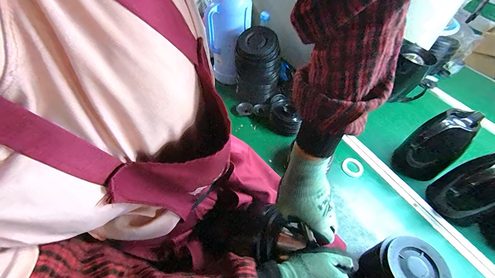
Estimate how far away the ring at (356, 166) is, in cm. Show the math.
Endpoints: (341, 167), (363, 167)
Real size ≈ 6.5 cm
Size in the image = 363 - 341 = 22 px
Focal length ≈ 230 px
Distance from the camera = focal length * real size / size in the image = 230 * 6.5 / 22 = 68.0 cm
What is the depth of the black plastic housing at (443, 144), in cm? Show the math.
Endpoints: (400, 174), (476, 111)
Real size ≈ 27.0 cm
Size in the image = sqrt((476 - 400)^2 + (174 - 111)^2) = 99 px
Distance from the camera = focal length * real size / size in the image = 230 * 27.0 / 99 = 62.7 cm
